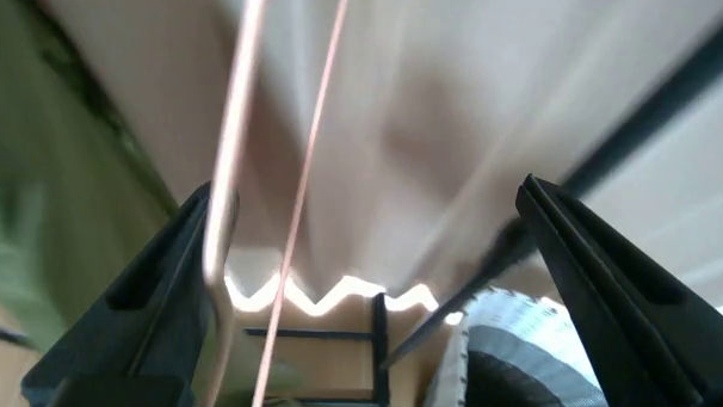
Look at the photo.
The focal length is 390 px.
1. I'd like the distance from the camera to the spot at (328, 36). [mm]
Close to 406 millimeters.
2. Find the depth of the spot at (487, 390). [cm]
92.3 centimeters.
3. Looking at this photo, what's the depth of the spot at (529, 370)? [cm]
Its depth is about 87.6 centimeters.
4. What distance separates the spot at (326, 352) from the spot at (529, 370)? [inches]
It's about 19.3 inches.
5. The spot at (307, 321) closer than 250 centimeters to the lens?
Yes.
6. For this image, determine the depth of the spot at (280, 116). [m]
Approximately 0.499 meters.
